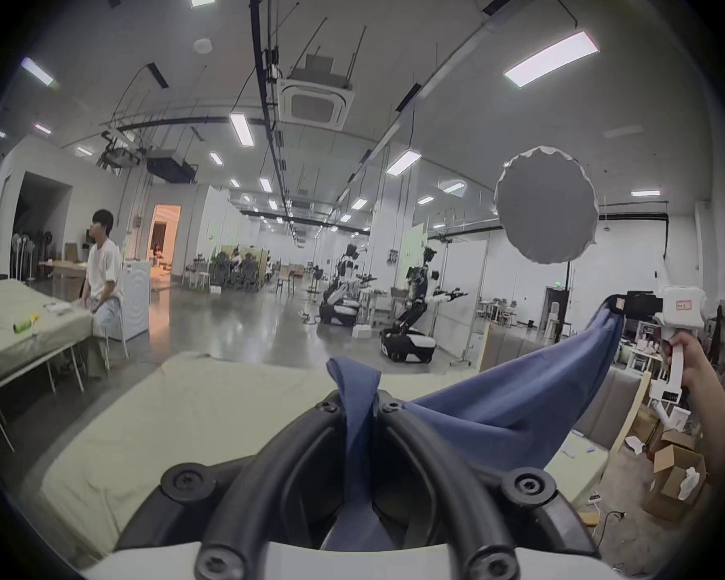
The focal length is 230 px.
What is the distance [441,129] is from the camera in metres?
5.06

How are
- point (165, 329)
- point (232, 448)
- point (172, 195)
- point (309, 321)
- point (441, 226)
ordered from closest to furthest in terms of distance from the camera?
1. point (232, 448)
2. point (165, 329)
3. point (309, 321)
4. point (172, 195)
5. point (441, 226)

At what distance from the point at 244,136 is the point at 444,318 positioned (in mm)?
5140

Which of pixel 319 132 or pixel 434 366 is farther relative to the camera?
pixel 319 132

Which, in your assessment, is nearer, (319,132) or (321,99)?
(321,99)

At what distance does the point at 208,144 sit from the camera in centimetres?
608.6

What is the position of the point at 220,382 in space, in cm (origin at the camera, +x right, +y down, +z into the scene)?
(-64.8, 41.7, 86.1)

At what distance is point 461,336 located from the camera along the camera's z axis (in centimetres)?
316.1

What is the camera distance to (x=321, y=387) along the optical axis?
3.455 ft

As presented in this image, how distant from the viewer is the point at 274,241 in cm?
767.5

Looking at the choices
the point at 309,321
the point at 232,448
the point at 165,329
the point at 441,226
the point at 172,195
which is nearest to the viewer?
the point at 232,448

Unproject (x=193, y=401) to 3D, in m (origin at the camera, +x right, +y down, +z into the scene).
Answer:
(-0.651, 0.427, 0.658)

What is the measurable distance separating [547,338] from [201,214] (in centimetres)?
1252.0

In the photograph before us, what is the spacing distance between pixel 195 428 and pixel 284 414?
34.1 centimetres

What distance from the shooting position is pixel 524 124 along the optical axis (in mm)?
3654

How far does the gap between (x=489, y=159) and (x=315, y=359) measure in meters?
7.40

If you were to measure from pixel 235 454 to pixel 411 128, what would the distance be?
23.431 feet

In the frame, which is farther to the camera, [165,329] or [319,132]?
[319,132]

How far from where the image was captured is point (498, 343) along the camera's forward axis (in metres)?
1.37

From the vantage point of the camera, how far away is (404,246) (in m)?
4.88

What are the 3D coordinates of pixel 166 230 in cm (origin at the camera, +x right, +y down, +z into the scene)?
(-632.3, -197.4, 550.2)

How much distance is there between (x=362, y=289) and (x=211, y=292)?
4.05 metres

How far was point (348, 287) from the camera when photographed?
4.38 m
